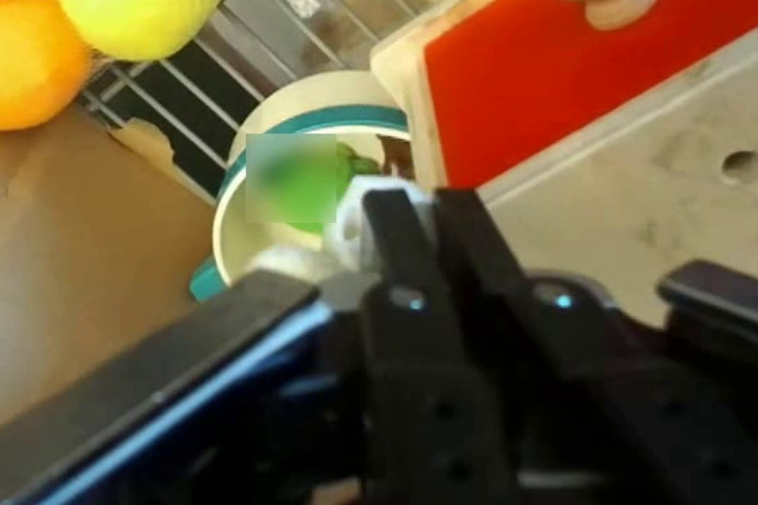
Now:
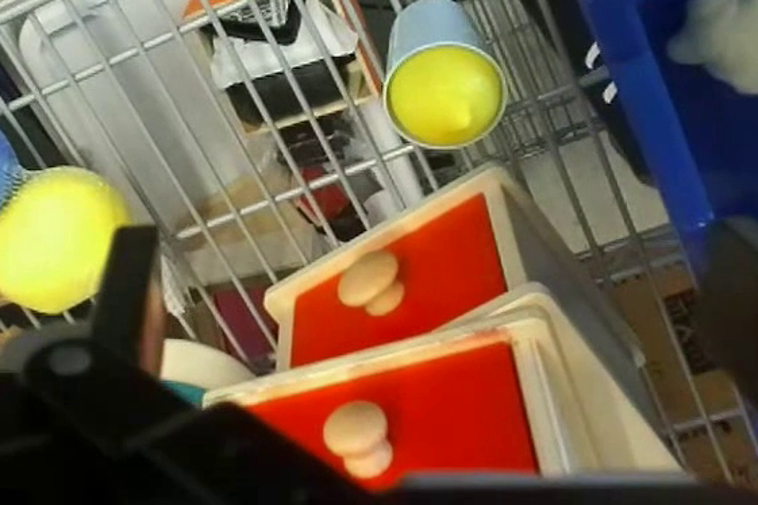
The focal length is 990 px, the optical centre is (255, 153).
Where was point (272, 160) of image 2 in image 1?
out of view
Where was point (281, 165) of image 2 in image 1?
out of view
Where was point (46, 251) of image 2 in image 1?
out of view
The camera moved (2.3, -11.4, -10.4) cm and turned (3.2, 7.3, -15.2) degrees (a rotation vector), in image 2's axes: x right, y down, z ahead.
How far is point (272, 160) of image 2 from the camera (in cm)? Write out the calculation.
Match in image 1: out of view, so can't triangulate
Depth by eye ≈ 94.0 cm
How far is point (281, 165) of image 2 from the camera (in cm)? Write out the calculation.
Match in image 1: out of view, so can't triangulate
Depth by eye ≈ 93.9 cm
